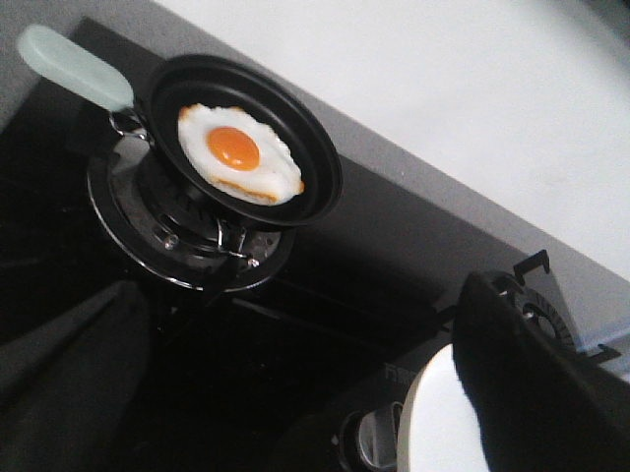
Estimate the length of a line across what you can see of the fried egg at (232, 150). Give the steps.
Real span ~ 10.4 cm
Edge pixels: (179, 118), (300, 192)
Apparent span = sqrt((300 - 179)**2 + (192 - 118)**2) = 142 px
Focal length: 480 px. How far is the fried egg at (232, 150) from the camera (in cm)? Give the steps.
Distance = focal length * real span / apparent span = 480 * 10.4 / 142 = 35.2 cm
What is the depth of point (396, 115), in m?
0.68
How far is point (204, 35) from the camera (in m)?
0.57
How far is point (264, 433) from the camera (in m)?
0.32
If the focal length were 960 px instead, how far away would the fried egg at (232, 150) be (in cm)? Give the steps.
Distance = focal length * real span / apparent span = 960 * 10.4 / 142 = 70.3 cm
